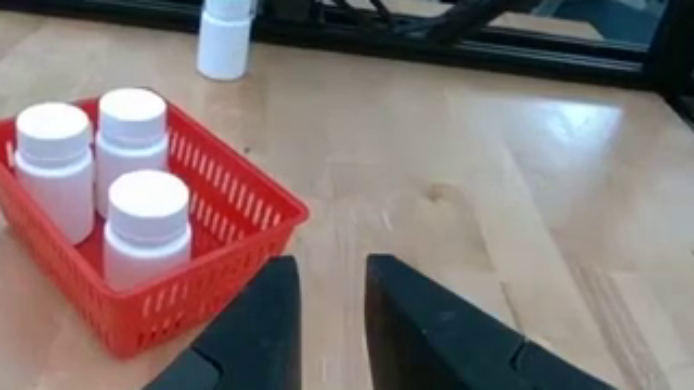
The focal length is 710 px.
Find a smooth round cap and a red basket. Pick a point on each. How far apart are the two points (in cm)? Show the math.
Smooth round cap: pixel (133, 107), depth ~ 37.6 cm
Red basket: pixel (248, 213), depth ~ 38.0 cm
Offset in the image plane ~ 8.4 cm
Depth offset = 38.0 - 37.6 = 0.4 cm
Total distance = sqrt(offset in the image plane**2 + depth offset**2) = sqrt(8.4**2 + 0.4**2) = 8.4 cm
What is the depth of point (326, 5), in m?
0.685
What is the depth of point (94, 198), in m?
0.396
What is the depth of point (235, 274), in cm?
34.1
